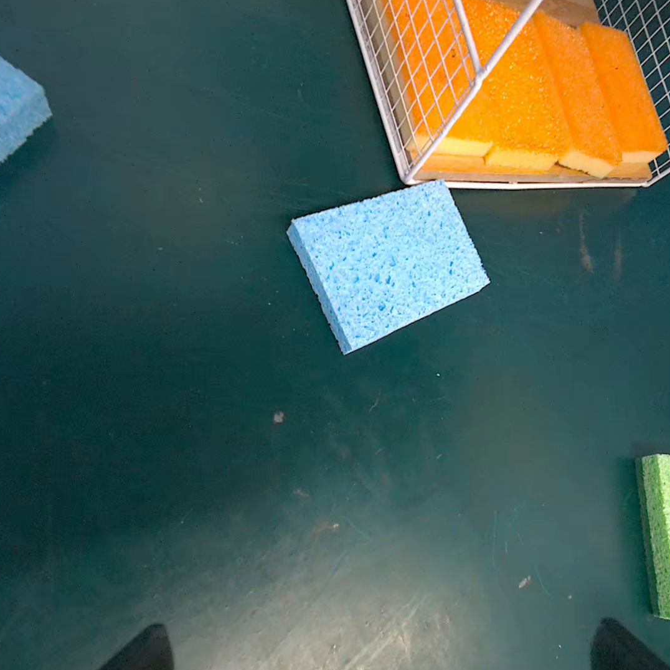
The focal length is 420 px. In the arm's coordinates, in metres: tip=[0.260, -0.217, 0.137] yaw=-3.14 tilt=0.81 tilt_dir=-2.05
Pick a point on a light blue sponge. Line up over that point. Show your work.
Light blue sponge: at (387, 253)
Where the gripper would land: (264, 562)
Error right in the image: about 0.058 m
Error up in the image: about 0.160 m
Image right, in the arm's axes = (cos(yaw), sin(yaw)) = (cos(-3.14), sin(-3.14)) = (-1.000, -0.002)
Image up, in the arm's axes = (-sin(yaw), cos(yaw)) = (0.002, -1.000)
Move = error right * image right + error up * image up = 0.058 * (-1.000, -0.002) + 0.160 * (0.002, -1.000) = (-0.058, -0.160) m
Goal = tip + move = (0.260, -0.217) + (-0.058, -0.160) = (0.202, -0.377) m
Distance to move = sqrt((-0.058)^2 + (-0.160)^2) = 0.170 m
Already lined up (within 0.02 m)? 0.170 >= 0.02, so no
